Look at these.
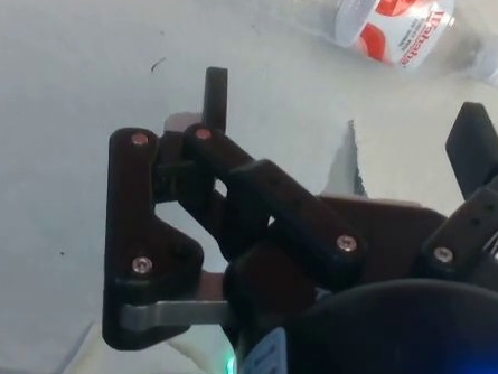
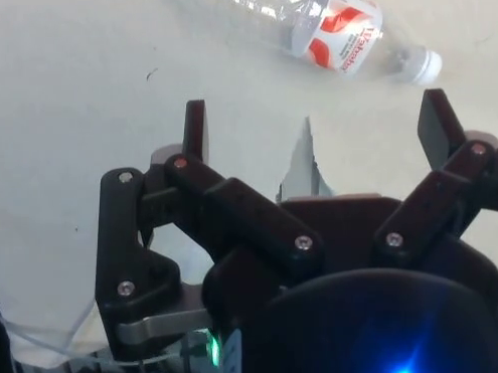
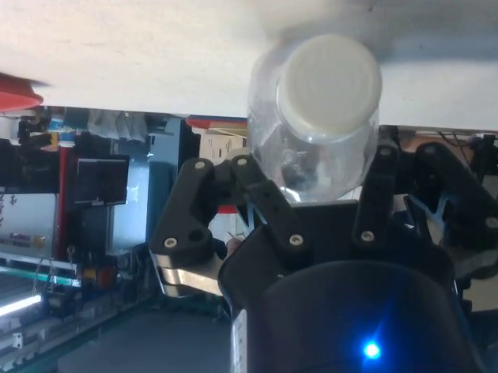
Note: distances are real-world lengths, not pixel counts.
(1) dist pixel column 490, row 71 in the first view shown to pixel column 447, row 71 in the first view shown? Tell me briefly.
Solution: Estimated: 4.7 centimetres.
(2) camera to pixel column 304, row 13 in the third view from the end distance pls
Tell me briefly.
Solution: Maybe 47.6 centimetres.
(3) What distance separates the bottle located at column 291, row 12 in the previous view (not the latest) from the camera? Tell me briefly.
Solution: Roughly 50.4 centimetres from the viewpoint.
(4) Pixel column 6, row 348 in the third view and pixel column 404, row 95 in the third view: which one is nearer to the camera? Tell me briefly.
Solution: Pixel column 404, row 95 in the third view sits closer.
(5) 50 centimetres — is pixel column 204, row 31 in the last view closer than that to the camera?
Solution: Yep
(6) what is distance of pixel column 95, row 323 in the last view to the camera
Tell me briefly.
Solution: About 379.9 centimetres.
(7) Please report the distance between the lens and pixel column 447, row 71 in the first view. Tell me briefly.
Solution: Roughly 50.5 centimetres from the viewpoint.
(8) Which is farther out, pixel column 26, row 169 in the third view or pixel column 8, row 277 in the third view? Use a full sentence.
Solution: I'd go with pixel column 8, row 277 in the third view.
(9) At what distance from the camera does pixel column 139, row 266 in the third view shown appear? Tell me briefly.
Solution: Roughly 455.0 centimetres from the viewpoint.
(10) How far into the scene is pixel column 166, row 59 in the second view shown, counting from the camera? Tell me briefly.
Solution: Roughly 56.0 centimetres from the viewpoint.
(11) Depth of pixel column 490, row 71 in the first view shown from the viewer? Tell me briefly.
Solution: Somewhere near 46.2 centimetres.
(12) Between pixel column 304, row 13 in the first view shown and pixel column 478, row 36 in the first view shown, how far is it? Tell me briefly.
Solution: Roughly 12.3 centimetres in a straight line.
